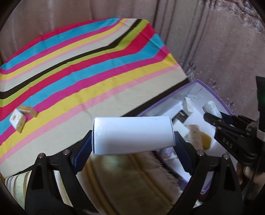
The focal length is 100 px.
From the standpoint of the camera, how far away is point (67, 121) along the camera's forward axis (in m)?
0.187

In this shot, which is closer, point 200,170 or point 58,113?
point 200,170

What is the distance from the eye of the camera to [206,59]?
67.8 centimetres

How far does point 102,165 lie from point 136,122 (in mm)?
81

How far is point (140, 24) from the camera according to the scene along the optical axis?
1.213ft

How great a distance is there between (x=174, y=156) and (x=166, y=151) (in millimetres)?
30

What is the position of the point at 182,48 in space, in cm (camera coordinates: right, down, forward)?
(46.1, -52.7, 79.1)

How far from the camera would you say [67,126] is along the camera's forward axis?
7.09 inches

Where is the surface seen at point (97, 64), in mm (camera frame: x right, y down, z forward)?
(-129, -142, 332)

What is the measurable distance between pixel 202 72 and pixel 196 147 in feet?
2.689

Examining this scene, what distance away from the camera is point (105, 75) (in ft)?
0.961

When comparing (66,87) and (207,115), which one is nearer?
(207,115)

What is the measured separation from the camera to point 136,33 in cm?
39.0

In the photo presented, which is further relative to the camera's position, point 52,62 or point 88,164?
point 52,62

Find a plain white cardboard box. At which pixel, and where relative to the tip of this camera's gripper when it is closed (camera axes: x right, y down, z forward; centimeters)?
(132,135), offset (-0.1, -0.5, -3.7)

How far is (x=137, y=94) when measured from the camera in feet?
0.845

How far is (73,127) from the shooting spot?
0.599 ft
